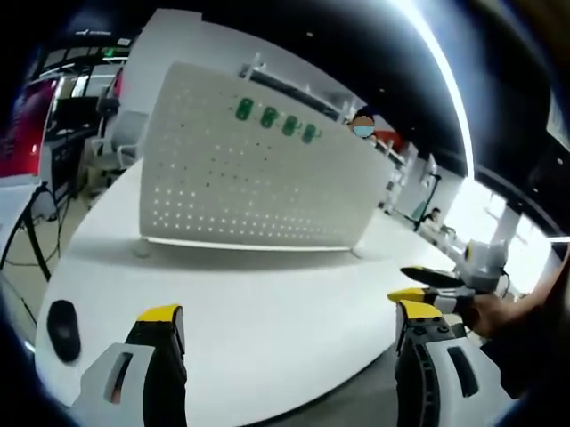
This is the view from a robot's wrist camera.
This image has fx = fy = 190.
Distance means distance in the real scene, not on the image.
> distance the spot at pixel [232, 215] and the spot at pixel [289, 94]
distance from the spot at pixel [232, 215] to the spot at pixel [289, 94] is roughly 269.7 centimetres
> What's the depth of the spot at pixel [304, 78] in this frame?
In camera coordinates, the spot at pixel [304, 78] has a depth of 250.4 centimetres.
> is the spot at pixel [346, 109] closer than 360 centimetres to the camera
yep
